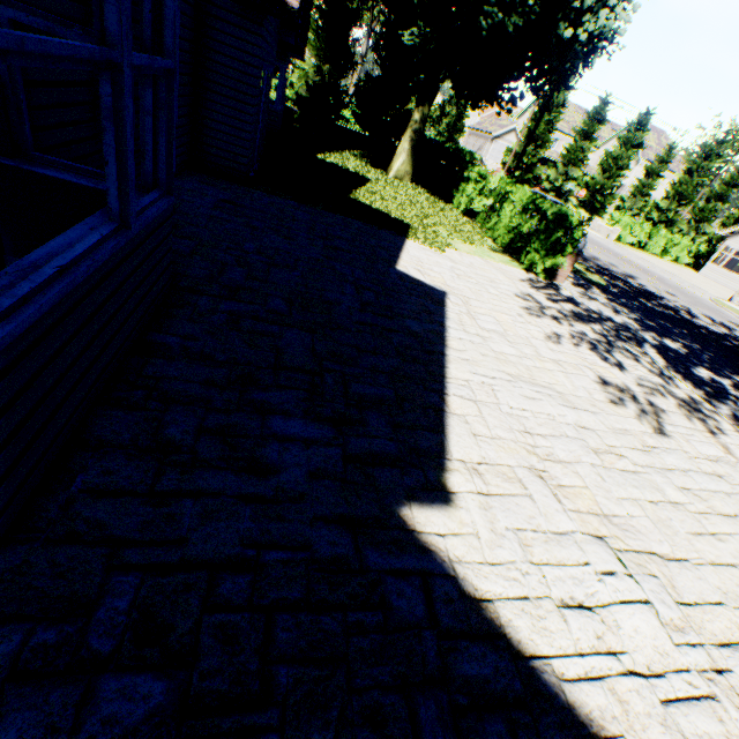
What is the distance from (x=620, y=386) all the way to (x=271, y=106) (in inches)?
683

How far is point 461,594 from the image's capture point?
2.38 m

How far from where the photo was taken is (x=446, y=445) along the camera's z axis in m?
3.49

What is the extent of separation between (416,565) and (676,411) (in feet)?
18.9

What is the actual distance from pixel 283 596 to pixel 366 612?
48 cm

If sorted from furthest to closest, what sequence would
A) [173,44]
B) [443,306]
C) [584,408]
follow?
[443,306], [584,408], [173,44]

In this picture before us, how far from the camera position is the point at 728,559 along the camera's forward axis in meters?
3.46

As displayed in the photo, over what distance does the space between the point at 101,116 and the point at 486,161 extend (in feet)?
204

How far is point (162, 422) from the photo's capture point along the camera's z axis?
106 inches

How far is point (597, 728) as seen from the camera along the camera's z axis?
79.6 inches

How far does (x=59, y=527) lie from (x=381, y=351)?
10.7ft

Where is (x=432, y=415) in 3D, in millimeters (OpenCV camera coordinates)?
(647, 469, 3797)

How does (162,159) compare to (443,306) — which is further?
(443,306)

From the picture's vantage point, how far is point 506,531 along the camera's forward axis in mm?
2898

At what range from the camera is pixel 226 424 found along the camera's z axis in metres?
2.87

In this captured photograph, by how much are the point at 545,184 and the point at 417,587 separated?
2060 inches

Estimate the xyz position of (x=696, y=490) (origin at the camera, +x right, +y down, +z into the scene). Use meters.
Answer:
(3.76, 1.39, 4.25)

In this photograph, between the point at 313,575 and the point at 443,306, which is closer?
the point at 313,575

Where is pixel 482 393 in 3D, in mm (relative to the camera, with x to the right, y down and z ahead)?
(1357, 285, 4453)

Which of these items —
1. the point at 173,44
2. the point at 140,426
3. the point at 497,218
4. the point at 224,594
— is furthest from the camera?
the point at 497,218

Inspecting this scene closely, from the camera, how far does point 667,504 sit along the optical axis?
3.86 meters

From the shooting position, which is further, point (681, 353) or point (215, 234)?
point (681, 353)

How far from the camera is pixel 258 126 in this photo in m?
9.22
